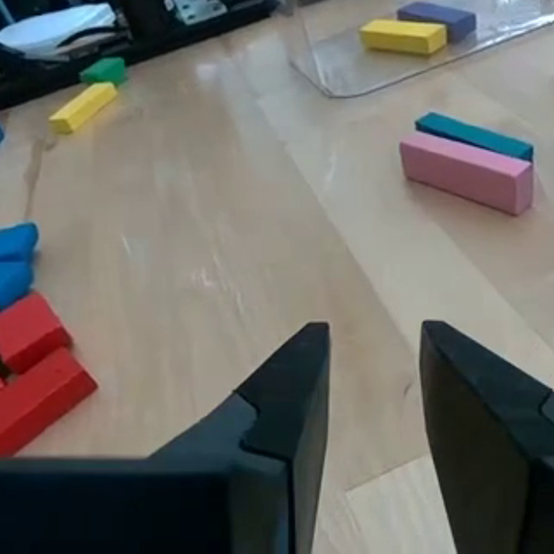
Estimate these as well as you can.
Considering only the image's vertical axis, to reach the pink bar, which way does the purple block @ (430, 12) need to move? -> down
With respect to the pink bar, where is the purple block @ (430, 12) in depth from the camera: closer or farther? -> farther
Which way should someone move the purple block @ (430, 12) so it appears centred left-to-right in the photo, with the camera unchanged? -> left
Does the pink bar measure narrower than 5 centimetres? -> yes
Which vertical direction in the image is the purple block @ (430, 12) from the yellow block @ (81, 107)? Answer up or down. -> up
